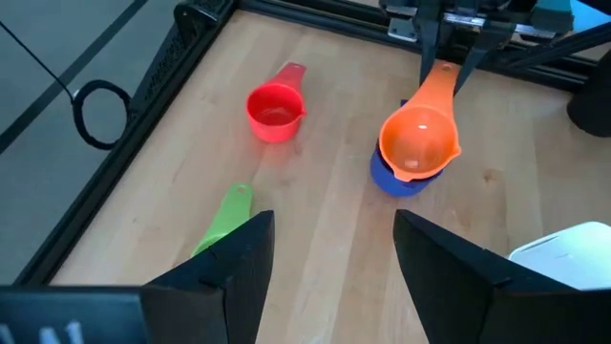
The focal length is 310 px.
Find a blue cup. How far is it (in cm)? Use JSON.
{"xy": [397, 187], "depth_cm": 36.4}
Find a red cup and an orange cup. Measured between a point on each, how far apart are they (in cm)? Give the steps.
Red cup: at (274, 103), depth ~ 43.8 cm
Orange cup: at (418, 133), depth ~ 34.2 cm
Gap across the image ~ 17.9 cm
Depth gap = 43.8 - 34.2 = 9.6 cm
Distance = sqrt(gap across the image**2 + depth gap**2) = sqrt(17.9**2 + 9.6**2) = 20.3 cm
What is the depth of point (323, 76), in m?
0.503
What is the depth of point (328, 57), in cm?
52.6
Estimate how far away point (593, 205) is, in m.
0.416
